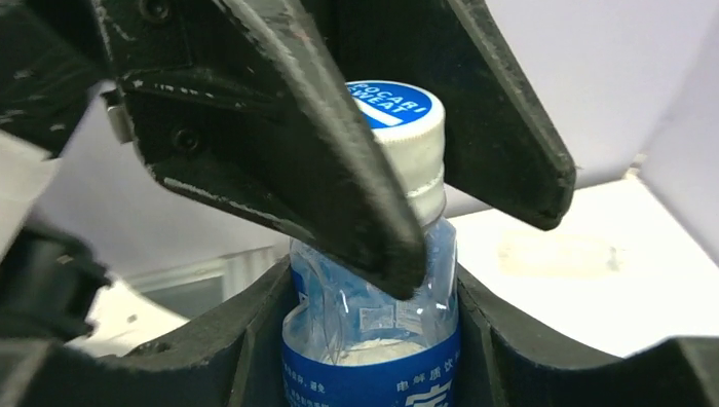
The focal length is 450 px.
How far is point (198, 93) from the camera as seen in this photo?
0.289ft

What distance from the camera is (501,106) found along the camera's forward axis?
0.276ft

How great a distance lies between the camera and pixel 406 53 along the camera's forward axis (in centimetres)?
10.0

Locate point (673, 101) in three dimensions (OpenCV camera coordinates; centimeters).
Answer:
(54.8, -17.8, 74.7)

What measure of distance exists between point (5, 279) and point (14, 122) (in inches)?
8.15

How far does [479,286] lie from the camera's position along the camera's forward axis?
0.368 feet

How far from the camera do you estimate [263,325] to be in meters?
0.093

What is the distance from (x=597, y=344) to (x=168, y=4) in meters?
0.739

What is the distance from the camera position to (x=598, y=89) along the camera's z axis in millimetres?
712

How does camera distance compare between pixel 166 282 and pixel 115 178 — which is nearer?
pixel 115 178

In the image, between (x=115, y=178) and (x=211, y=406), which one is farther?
(x=115, y=178)

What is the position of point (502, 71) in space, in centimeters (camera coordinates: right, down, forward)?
(2.7, -2.5, 8.3)

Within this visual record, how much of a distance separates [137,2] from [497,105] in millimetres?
74

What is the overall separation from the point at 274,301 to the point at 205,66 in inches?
2.08

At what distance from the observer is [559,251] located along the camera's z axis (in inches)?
30.42

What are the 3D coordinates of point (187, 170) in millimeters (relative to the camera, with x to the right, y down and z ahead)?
(-39, -8, 104)

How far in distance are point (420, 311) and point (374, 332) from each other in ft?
0.036

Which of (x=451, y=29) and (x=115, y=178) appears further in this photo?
(x=115, y=178)

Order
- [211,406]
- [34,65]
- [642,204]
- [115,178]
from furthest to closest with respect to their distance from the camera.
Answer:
[642,204] > [115,178] > [34,65] > [211,406]

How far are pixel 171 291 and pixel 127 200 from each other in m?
0.189

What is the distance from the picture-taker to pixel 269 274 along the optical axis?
124 millimetres

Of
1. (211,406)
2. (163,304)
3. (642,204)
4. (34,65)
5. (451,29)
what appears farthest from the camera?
(642,204)

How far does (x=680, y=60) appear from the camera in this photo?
705mm
